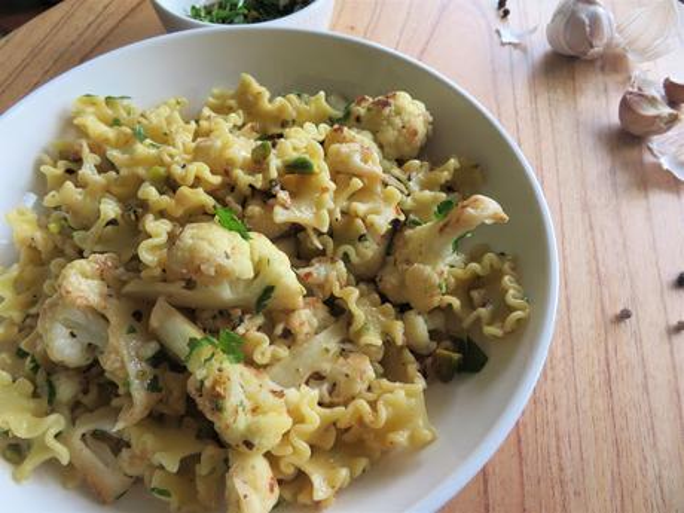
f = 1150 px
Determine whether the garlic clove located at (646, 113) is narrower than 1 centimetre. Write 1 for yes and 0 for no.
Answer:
0
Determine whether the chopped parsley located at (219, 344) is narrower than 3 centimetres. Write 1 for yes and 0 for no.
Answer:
1
